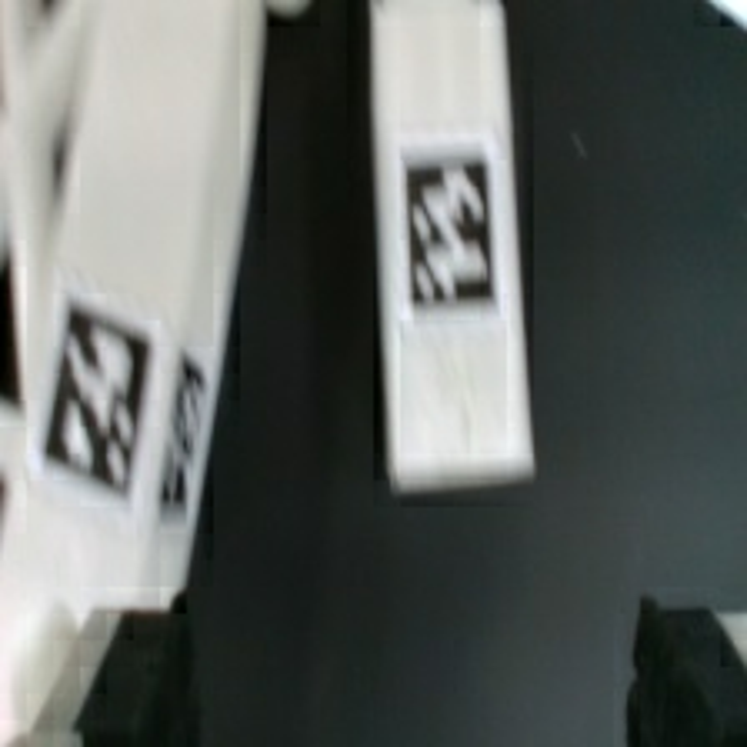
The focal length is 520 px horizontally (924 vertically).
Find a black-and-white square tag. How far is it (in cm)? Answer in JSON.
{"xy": [101, 368], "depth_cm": 11.5}
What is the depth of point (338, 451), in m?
0.145
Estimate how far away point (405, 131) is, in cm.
12.3
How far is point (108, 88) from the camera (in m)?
0.120
